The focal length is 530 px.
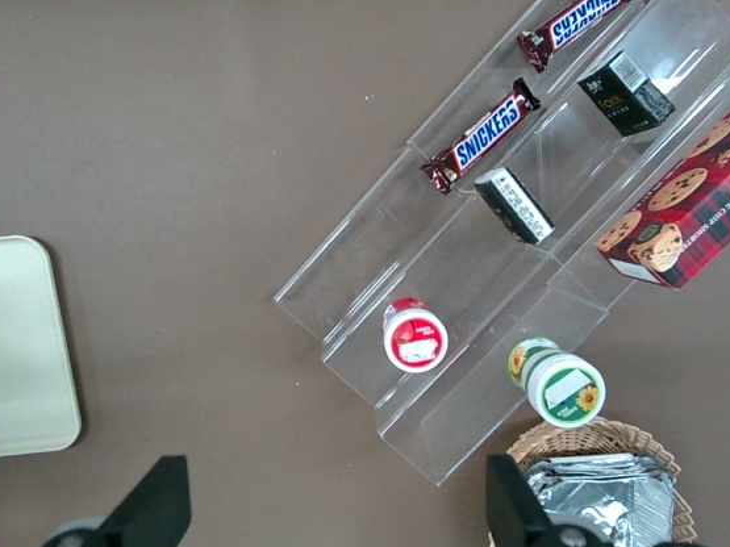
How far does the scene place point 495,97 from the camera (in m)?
0.577

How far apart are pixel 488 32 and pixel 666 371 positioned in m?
0.449

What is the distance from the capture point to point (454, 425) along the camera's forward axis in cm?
51.8

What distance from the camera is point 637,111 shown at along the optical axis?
0.429 m

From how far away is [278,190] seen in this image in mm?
594

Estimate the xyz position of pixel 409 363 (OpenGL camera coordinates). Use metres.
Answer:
(0.034, -0.069, -0.395)

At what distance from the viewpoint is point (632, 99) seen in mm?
422

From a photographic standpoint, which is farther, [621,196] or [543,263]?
[543,263]

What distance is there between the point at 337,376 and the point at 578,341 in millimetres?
280

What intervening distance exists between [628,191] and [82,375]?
2.046 ft

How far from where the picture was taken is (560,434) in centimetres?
61.9

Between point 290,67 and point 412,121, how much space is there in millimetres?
146

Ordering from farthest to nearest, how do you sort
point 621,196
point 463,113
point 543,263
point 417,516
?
point 417,516, point 463,113, point 543,263, point 621,196

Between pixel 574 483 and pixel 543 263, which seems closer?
pixel 543 263

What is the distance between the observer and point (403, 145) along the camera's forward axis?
590mm

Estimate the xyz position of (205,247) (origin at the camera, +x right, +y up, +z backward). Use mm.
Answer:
(-183, 29, -603)

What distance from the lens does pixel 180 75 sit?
575 mm

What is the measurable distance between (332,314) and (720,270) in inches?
18.04

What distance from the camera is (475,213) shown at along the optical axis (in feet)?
1.942

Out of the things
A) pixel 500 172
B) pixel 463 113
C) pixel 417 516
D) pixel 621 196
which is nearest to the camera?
pixel 500 172

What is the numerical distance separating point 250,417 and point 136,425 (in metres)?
0.137

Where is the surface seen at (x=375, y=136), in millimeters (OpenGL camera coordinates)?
(12, 155, -588)

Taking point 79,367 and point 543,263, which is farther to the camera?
point 79,367
